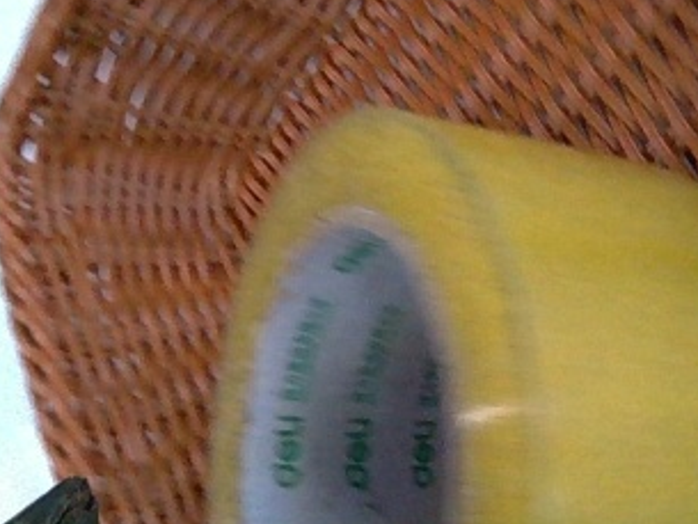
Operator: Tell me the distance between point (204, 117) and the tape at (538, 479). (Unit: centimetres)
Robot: Approx. 18.9 cm.
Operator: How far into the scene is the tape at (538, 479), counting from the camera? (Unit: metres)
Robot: Approx. 0.091 m.
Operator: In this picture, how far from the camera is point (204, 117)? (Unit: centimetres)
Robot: Approx. 25.9 cm.
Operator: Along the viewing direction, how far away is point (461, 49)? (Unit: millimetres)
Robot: Approx. 213 mm.
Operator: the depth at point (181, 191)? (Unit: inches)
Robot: Approx. 10.4 in.
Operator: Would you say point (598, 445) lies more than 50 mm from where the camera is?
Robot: Yes.
